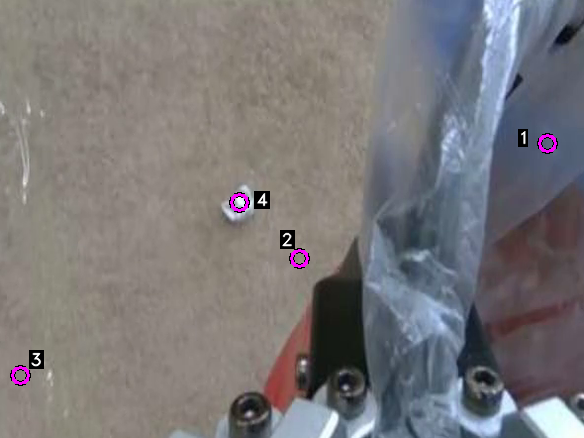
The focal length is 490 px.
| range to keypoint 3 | 41.1 centimeters |
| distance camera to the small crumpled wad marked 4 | 52.3 centimeters |
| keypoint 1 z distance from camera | 15.7 centimeters |
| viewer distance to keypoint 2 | 52.1 centimeters |
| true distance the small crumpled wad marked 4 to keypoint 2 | 7.7 centimeters |
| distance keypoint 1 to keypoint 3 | 41.6 centimeters |
